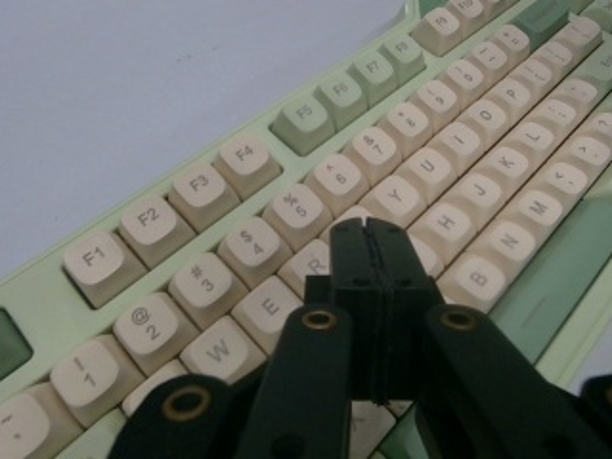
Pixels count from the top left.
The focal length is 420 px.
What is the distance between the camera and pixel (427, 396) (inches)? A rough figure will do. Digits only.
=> 3
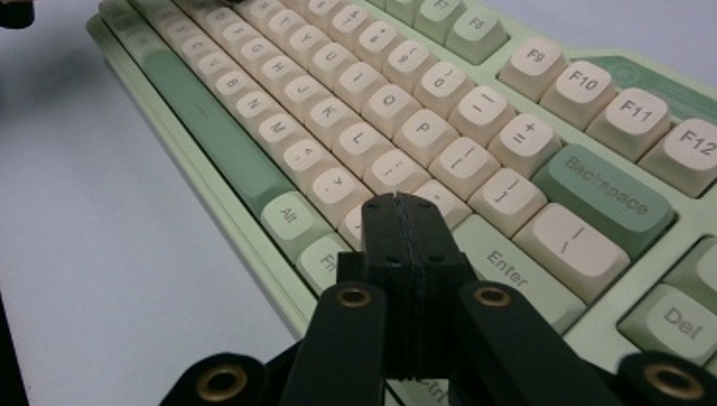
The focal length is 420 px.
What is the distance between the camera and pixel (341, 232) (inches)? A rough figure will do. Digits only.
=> 5
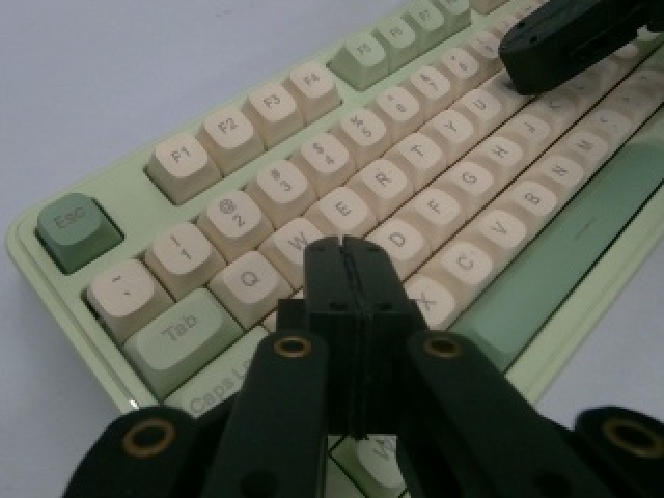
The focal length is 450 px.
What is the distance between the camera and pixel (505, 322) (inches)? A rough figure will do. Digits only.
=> 5
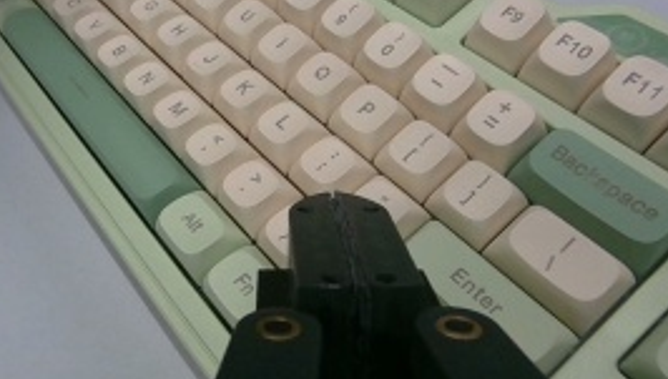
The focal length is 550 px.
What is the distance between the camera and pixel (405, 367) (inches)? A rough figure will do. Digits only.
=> 3
